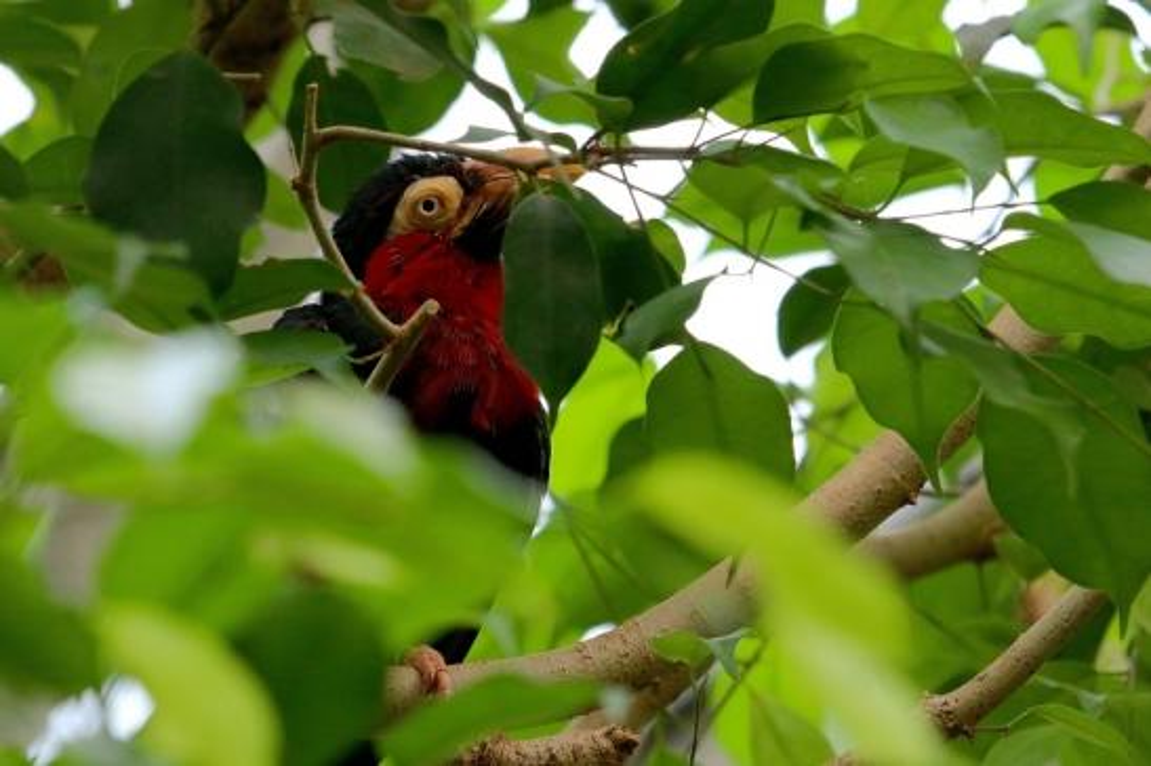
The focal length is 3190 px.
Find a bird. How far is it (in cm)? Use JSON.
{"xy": [466, 333], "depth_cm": 98.0}
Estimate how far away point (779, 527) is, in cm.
50.4
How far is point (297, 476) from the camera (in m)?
0.515
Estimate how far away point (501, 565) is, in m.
0.517
